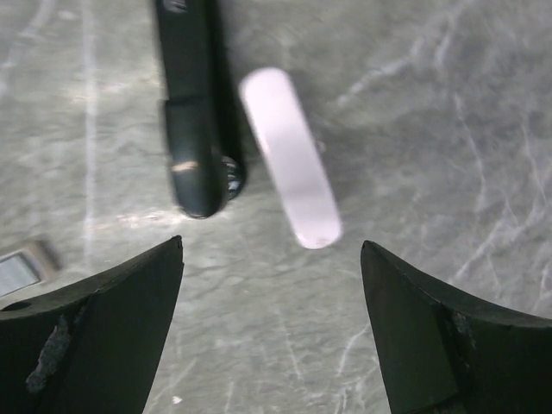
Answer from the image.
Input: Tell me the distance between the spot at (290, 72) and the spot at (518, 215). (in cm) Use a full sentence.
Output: The actual distance between the spot at (290, 72) and the spot at (518, 215) is close to 19.1 cm.
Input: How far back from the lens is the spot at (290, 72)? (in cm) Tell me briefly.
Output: The spot at (290, 72) is at a depth of 21.3 cm.
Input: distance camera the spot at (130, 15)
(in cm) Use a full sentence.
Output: Relative to the camera, the spot at (130, 15) sits at a depth of 20.3 cm.
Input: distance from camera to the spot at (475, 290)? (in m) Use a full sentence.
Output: The distance from the camera to the spot at (475, 290) is 0.264 m.
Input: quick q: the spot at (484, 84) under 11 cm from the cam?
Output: no
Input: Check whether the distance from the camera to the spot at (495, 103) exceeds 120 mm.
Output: yes
